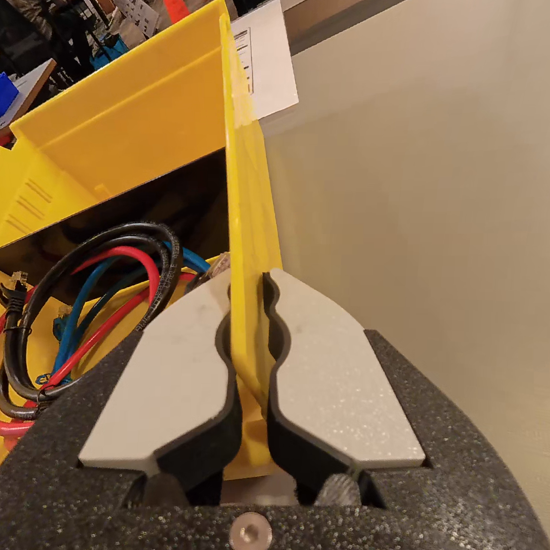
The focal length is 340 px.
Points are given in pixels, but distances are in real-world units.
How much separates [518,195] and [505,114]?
0.070m

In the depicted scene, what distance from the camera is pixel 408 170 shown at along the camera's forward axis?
0.242 metres

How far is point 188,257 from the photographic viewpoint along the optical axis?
0.210m

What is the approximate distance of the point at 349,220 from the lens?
23.5 cm

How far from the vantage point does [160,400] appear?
2.80 inches

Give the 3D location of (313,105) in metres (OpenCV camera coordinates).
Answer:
(0.032, -0.152, 0.328)

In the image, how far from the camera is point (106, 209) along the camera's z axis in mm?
219

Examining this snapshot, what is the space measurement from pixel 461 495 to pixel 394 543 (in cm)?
1.8

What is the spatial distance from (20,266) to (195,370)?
0.238m

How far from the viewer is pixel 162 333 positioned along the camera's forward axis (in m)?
0.090

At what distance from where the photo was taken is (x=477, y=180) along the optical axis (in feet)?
0.712

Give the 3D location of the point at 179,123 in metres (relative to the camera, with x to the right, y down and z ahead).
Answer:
(-0.087, -0.133, 0.312)

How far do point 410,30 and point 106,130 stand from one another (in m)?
0.288

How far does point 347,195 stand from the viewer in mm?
249

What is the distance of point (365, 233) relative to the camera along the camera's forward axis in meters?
0.224

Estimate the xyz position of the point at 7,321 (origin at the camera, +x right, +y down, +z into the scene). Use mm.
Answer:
(-173, 30, 209)
